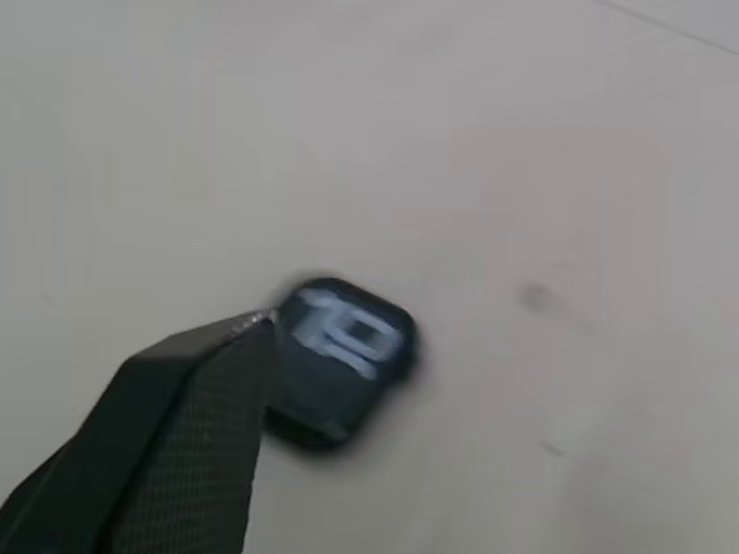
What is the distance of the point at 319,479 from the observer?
0.457 ft

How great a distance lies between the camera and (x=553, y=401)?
0.150 m

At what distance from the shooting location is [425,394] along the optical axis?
15.2 cm

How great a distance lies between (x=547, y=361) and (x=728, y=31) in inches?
6.80

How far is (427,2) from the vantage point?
25.5 cm

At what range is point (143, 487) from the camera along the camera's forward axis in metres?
0.065

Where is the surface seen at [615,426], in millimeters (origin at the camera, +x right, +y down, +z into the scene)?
(51, 31, 144)

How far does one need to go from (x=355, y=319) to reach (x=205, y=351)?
78 millimetres

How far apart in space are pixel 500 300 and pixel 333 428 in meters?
0.051

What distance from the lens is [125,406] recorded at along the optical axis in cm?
7.2

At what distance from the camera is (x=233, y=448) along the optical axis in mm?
85

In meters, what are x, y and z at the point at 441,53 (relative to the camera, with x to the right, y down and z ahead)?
(0.024, -0.074, 0.235)

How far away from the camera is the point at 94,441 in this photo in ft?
0.223

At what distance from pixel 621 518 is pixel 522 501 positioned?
0.061 ft

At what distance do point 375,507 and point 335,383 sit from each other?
2.6cm

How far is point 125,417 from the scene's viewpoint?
7.0 centimetres

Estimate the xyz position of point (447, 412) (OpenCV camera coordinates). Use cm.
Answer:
(1.6, 2.8, 15.0)

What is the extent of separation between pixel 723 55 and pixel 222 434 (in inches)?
9.22
